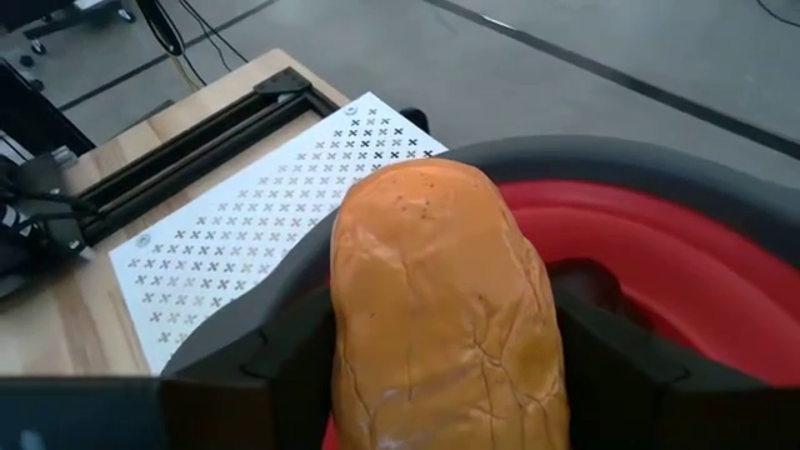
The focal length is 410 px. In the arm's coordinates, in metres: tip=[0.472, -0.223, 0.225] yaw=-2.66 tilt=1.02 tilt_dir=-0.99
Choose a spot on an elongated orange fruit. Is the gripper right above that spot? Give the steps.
Elongated orange fruit: pixel (436, 311)
Going straight down, the gripper lands at: (439, 296)
Error right in the picture: about 0.001 m
Error up in the picture: about -0.017 m
Picture right, in the arm's axes = (cos(yaw), sin(yaw)) = (cos(-2.66), sin(-2.66)) = (-0.886, -0.463)
Picture up, in the arm's axes = (-sin(yaw), cos(yaw)) = (0.463, -0.886)
Move = error right * picture right + error up * picture up = 0.001 * (-0.886, -0.463) + (-0.017) * (0.463, -0.886) = (-0.009, 0.015) m
Target = tip + move = (0.472, -0.223) + (-0.009, 0.015) = (0.463, -0.208) m
Distance to move = sqrt((-0.009)^2 + 0.015^2) = 0.017 m
Lined up (within 0.02 m)? 0.017 < 0.02, so yes
